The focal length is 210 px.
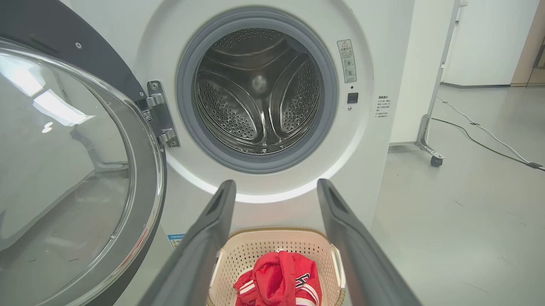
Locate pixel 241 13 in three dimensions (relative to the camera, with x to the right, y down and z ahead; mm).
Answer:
(-55, -263, 360)

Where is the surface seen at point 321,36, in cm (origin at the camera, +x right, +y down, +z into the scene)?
(9.0, -23.1, 37.5)

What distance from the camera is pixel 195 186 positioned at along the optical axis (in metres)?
0.511

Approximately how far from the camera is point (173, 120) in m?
0.442

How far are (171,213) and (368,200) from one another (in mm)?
521

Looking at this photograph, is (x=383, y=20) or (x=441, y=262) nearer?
(x=383, y=20)

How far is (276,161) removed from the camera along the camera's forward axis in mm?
509

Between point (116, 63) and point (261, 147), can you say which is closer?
point (116, 63)

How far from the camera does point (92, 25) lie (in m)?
0.330

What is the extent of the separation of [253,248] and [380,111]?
0.473 meters

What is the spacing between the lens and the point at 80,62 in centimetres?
28.6

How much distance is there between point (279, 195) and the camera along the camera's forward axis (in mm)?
548

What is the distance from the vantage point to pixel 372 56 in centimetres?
38.7

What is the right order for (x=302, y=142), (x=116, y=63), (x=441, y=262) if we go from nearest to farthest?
(x=116, y=63) < (x=302, y=142) < (x=441, y=262)

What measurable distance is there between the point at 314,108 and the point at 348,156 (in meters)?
0.145

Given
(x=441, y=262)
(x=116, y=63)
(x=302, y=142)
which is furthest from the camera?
(x=441, y=262)

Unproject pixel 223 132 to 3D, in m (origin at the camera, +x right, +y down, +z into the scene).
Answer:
(-0.116, -0.070, 0.491)

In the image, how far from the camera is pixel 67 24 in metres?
0.255

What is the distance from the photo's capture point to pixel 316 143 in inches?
18.96

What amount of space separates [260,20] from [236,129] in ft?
0.756

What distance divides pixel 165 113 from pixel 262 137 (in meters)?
0.212

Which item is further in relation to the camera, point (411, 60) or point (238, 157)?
point (411, 60)

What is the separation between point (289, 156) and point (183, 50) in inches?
12.28
